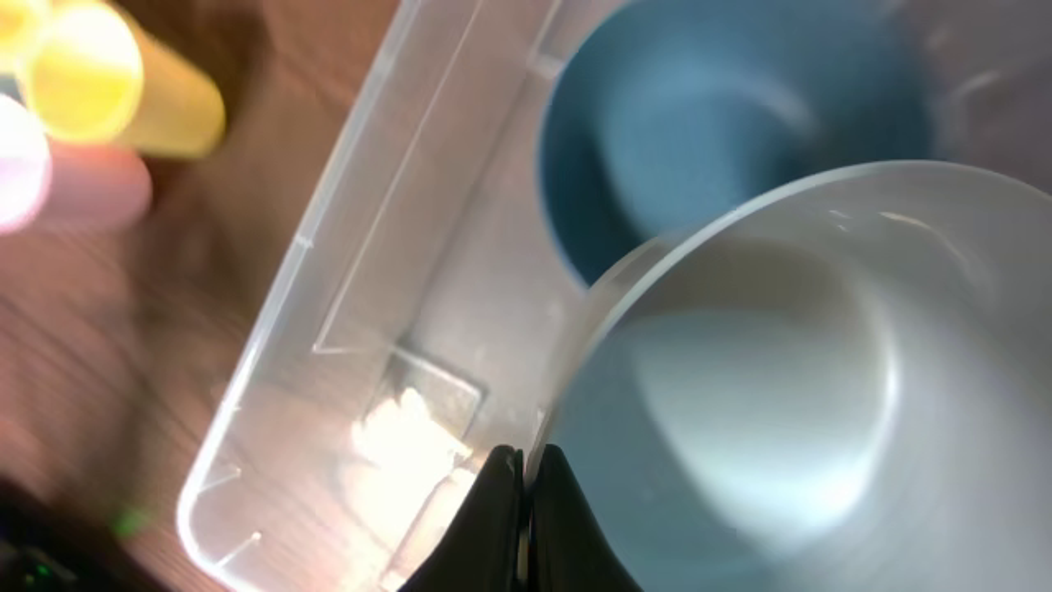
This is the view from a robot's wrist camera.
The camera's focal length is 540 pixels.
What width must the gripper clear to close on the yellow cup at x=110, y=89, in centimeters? Around 7.0cm.
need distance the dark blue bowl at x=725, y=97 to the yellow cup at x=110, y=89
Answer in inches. Around 14.1in.
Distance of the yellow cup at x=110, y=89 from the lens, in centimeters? Around 32.0cm.
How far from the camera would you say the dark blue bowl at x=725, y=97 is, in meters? Around 0.280m.
